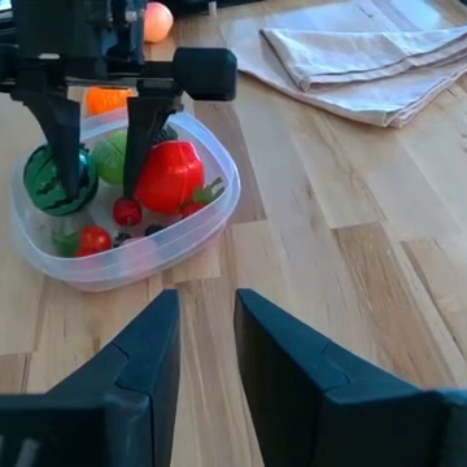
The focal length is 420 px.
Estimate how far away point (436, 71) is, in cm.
42.5
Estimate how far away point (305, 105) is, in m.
0.430
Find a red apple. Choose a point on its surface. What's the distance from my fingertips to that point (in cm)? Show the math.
Where the fingertips would meet: pixel (214, 308), depth ≈ 10.9 cm
Red apple: pixel (167, 175), depth ≈ 30.3 cm
Forward = object depth - fingertip depth = 30.3 - 10.9 = 19.4 cm
Right of the fingertips ≈ -1.5 cm
Down from the fingertips ≈ -6.2 cm
Total distance = √(forward² + right² + down²) = √(19.4² + (-1.5)² + (-6.2)²) = 20.4 cm
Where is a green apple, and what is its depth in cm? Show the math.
Position in the image: (110, 156)
Edges: (108, 136), (108, 183)
Size in the image = 183 - 136 = 47 px
Real size ≈ 3.9 cm
Depth = focal length × real size / size in the image = 420 × 3.9 / 47 = 34.9 cm
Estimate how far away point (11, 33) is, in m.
0.633
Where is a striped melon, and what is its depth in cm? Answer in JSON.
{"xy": [57, 182], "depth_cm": 30.7}
